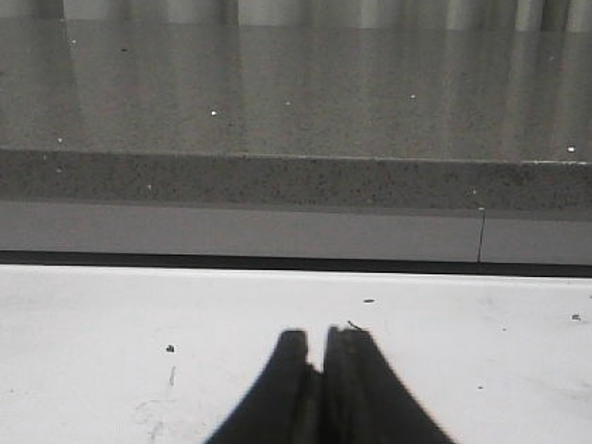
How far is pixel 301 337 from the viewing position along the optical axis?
0.394 ft

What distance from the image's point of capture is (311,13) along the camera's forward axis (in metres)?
1.12

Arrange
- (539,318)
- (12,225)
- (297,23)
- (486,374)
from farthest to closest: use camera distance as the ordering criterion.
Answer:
(297,23) → (12,225) → (539,318) → (486,374)

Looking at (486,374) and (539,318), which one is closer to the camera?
(486,374)

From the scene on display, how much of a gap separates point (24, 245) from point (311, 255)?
22.6cm

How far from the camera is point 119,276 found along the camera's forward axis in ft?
1.77

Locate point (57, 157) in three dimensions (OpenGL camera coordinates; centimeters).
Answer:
(-17.6, 4.7, -52.3)

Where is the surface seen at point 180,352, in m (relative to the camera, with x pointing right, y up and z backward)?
(-0.074, -0.083, -0.446)

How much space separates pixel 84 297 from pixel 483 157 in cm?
30.8

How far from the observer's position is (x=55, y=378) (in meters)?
0.42

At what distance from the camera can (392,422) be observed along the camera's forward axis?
8.6cm

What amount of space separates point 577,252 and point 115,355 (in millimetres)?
347

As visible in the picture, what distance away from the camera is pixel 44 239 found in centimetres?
55.6

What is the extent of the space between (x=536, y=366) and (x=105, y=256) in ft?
1.10

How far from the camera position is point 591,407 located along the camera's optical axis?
39.2cm

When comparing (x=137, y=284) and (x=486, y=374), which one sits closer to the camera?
(x=486, y=374)

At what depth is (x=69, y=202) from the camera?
53.9cm

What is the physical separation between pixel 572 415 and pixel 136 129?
1.265ft

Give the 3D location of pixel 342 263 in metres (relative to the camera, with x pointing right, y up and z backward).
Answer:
(0.037, -0.033, -0.550)

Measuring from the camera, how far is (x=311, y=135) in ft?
1.83

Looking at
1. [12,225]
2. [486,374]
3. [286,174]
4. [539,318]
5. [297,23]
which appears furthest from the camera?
[297,23]

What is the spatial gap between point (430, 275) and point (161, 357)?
0.708 ft

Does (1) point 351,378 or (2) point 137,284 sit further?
(2) point 137,284
